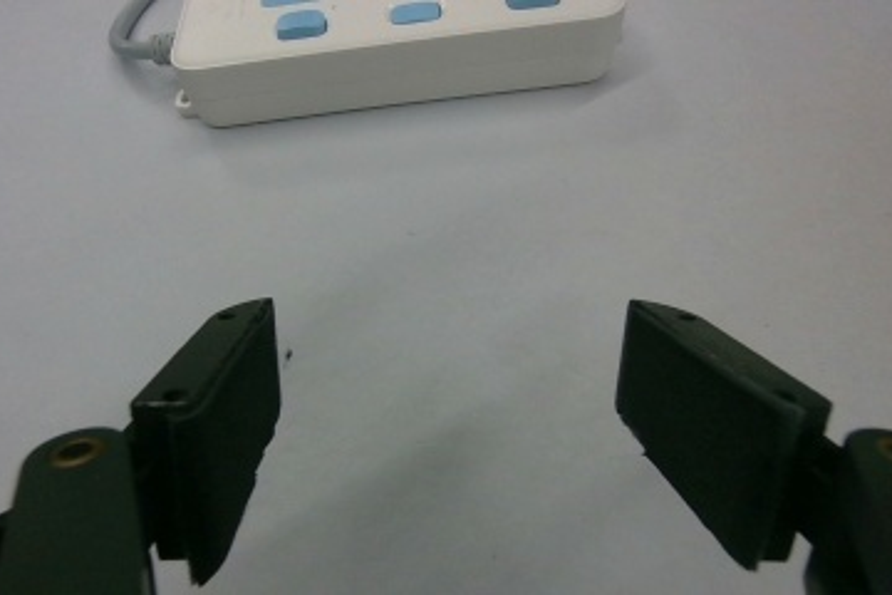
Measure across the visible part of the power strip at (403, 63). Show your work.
Real size ≈ 18.1 cm
Edges: (154, 63), (610, 63)
Size in pixels = 610 - 154 = 456 px
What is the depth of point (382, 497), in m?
0.135
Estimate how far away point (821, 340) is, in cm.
14.6
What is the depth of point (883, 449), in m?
0.061
